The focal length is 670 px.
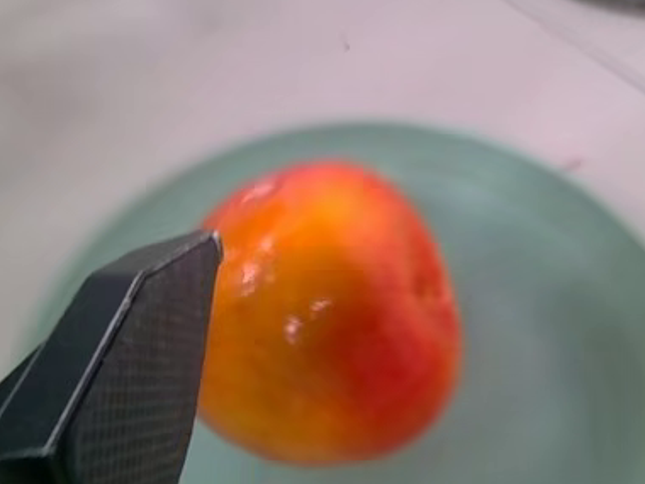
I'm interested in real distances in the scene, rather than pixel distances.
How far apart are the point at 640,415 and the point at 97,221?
0.626 ft

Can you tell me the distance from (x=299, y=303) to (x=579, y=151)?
0.162 meters

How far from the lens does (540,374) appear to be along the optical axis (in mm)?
198

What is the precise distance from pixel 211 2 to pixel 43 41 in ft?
0.271

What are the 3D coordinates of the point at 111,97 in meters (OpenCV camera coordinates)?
(-0.092, -0.063, 0.295)

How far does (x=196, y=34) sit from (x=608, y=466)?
253mm

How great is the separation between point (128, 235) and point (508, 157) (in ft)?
0.453

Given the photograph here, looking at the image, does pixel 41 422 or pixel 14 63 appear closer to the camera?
pixel 41 422

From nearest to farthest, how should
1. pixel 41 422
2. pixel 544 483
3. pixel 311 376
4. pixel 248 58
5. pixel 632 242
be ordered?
pixel 41 422, pixel 311 376, pixel 544 483, pixel 632 242, pixel 248 58

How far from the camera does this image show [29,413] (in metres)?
0.062

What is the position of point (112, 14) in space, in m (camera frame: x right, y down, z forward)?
(-0.104, -0.113, 0.333)

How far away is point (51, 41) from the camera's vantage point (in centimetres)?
32.1

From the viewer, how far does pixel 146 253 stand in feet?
0.302

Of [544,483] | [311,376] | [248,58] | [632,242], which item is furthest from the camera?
[248,58]

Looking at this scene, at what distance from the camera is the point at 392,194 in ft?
0.571

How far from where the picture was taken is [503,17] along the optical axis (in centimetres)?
31.6

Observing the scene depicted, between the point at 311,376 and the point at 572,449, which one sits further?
the point at 572,449

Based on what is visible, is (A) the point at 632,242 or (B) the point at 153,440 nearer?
(B) the point at 153,440

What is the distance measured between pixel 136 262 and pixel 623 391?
154 millimetres

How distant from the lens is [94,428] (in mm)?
64

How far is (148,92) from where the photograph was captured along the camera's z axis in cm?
29.5

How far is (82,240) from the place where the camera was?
9.54 inches

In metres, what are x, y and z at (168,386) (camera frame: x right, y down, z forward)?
(-0.018, 0.017, 0.081)
